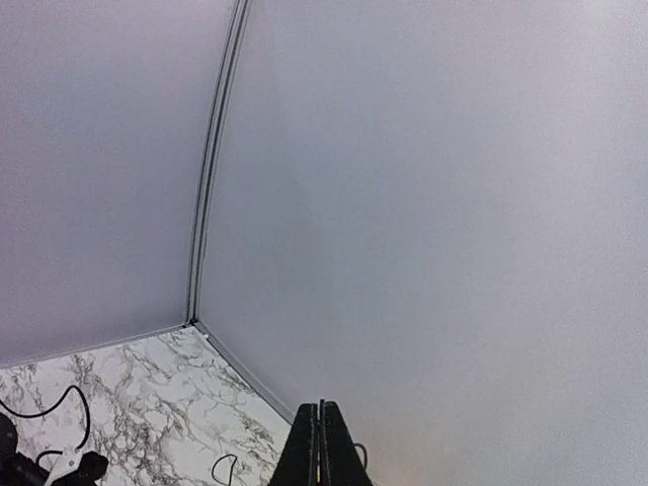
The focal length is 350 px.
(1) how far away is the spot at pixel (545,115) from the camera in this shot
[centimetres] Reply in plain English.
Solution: I'd say 35 cm.
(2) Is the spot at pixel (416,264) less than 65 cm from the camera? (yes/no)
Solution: Yes.
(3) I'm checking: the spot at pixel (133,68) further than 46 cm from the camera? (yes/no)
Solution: Yes.
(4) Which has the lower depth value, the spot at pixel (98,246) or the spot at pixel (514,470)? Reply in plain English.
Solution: The spot at pixel (514,470), by the look of it.
